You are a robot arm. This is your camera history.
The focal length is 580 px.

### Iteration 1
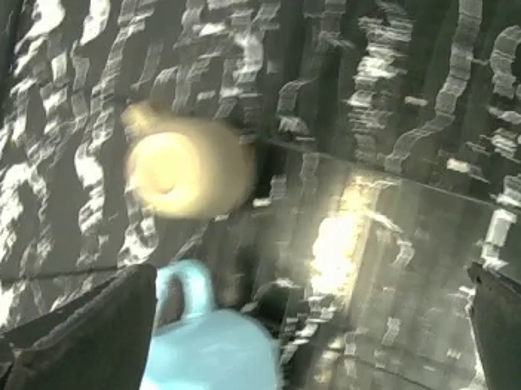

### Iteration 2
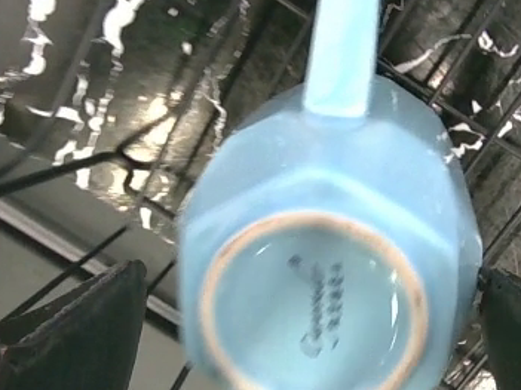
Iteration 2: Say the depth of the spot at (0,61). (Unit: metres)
Relative to the camera, the spot at (0,61) sits at a depth of 0.265 m.

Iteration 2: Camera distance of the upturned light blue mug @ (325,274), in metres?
The range from the camera to the upturned light blue mug @ (325,274) is 0.113 m.

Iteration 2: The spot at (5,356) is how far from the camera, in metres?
The depth at the spot at (5,356) is 0.092 m.

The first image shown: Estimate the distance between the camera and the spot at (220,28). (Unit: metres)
The range from the camera to the spot at (220,28) is 0.423 m.

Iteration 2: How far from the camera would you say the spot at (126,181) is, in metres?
The camera sees the spot at (126,181) at a depth of 0.269 m.

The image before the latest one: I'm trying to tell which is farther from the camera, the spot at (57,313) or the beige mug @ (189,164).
Of the spot at (57,313) and the beige mug @ (189,164), the more remote from the camera is the beige mug @ (189,164).

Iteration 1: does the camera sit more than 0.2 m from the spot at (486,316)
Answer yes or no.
No.

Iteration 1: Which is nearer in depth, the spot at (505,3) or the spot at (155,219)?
Of the spot at (505,3) and the spot at (155,219), nearest the camera position is the spot at (505,3).

